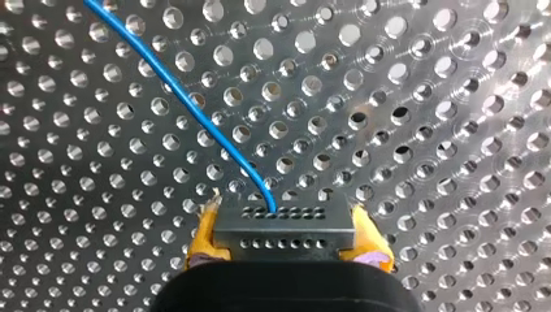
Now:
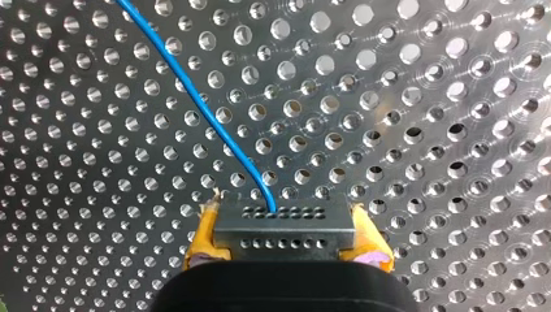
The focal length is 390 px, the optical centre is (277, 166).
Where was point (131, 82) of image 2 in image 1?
[89, 68]
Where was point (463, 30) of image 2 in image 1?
[449, 1]
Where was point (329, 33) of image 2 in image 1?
[308, 6]
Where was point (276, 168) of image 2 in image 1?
[255, 157]
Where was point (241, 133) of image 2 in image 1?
[216, 121]
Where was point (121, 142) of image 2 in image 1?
[81, 136]
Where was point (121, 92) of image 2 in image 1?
[78, 80]
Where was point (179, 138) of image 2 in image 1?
[147, 129]
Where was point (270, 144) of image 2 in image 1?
[248, 132]
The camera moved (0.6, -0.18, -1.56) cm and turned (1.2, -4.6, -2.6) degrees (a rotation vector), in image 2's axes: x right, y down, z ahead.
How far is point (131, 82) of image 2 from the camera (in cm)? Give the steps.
Match in image 1: (89, 68)
Lens distortion: small
With the camera's turn undone = (89, 68) rotated by (-1.2, 4.6, 2.6) degrees = (131, 72)
Disparity in y = 72 - 82 = -10 px
Pixels from centre = 72 - 166 = -94 px
Depth = (focal length × move down - pixels from centre × move ahead) / disparity = (390 × (-0.18) - (-94) × (-1.56)) / (-10) = (-70.2 - 146.64) / (-10) = -216.84 / (-10) = 21.7 cm
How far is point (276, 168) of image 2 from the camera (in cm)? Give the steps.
Match in image 1: (255, 157)
Lens distortion: small
With the camera's turn undone = (255, 157) rotated by (-1.2, 4.6, 2.6) degrees = (287, 165)
Disparity in x = 287 - 276 = 11 px
Pixels from centre = 287 - 277 = 10 px
Depth = (focal length × move right - pixels from centre × move ahead) / disparity = (390 × 0.6 - 10 × (-1.56)) / 11 = (234 - (-15.6)) / 11 = 249.6 / 11 = 22.7 cm
